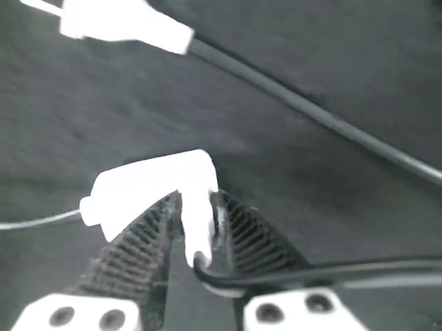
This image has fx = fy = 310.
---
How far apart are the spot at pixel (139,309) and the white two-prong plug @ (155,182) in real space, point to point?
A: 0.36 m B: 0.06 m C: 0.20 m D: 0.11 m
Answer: B
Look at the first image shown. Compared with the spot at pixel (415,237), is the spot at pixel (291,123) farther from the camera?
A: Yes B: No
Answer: B
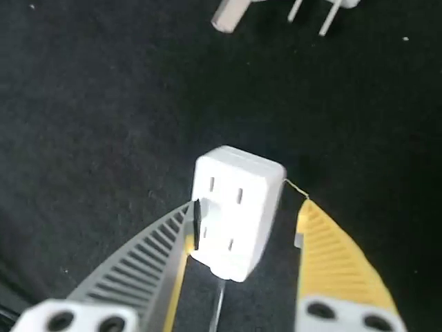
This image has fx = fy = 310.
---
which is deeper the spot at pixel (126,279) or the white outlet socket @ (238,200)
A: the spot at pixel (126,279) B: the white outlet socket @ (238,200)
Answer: B
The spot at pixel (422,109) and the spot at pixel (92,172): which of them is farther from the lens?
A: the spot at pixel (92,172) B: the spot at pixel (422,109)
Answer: A
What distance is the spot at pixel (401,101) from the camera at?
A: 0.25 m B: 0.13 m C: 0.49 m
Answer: B
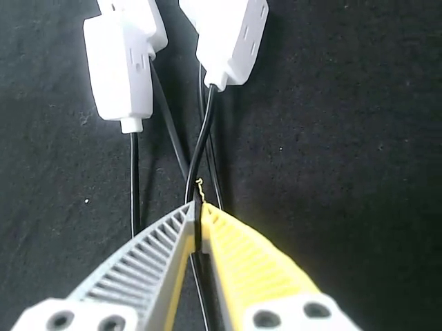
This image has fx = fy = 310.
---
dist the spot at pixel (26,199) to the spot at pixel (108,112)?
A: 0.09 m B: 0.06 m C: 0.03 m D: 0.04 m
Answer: A
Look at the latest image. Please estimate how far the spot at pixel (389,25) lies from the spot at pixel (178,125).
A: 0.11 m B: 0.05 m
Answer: A
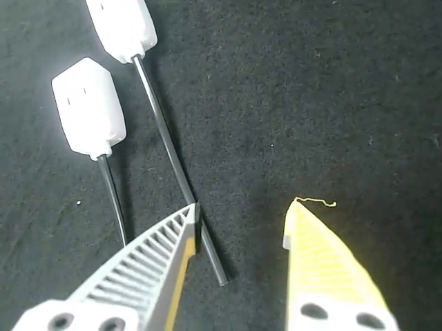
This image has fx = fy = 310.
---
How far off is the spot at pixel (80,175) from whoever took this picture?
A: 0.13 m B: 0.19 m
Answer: B
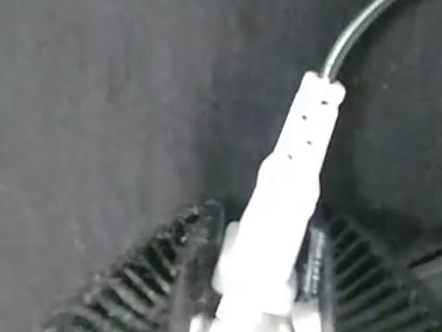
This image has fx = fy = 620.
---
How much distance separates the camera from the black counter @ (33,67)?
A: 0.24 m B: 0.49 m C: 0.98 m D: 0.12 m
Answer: D
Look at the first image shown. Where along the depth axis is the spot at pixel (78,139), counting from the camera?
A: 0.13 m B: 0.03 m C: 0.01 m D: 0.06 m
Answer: A
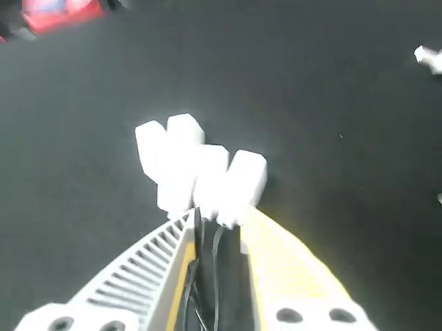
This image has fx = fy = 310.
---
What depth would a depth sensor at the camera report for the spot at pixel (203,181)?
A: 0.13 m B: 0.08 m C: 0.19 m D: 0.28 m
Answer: C
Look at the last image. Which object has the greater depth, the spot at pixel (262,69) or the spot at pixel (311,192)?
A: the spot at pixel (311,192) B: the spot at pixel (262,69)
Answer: B
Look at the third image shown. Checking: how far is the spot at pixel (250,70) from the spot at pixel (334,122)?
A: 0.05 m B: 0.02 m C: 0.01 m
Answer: A
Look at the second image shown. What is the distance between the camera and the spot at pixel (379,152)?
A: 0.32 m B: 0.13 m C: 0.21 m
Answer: B
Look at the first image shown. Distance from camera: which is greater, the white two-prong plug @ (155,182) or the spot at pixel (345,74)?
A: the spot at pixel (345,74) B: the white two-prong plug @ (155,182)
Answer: B
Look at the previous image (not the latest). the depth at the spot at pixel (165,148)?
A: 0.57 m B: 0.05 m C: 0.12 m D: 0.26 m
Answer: C
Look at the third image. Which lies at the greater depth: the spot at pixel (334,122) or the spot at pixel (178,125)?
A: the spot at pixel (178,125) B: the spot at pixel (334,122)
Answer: A
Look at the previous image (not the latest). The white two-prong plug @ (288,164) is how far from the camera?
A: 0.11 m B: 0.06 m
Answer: A
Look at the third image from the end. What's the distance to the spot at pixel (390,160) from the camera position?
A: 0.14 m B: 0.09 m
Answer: A
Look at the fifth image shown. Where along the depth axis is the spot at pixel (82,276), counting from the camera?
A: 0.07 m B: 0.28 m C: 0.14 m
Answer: C
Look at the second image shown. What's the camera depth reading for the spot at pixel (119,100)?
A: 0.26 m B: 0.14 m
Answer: B
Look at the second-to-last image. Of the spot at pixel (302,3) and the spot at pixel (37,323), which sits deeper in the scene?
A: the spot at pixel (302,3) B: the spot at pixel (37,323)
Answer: B
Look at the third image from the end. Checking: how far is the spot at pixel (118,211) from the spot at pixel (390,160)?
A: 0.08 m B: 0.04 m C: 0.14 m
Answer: C
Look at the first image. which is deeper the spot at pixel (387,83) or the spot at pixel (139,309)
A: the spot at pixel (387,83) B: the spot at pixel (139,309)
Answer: A
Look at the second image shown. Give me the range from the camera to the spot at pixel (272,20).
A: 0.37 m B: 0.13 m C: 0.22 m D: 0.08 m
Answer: B
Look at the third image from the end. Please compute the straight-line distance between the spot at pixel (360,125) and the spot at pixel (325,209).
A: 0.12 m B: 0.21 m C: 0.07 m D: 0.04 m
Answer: D
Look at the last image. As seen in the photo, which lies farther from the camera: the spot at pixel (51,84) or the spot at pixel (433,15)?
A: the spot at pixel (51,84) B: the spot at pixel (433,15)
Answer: A
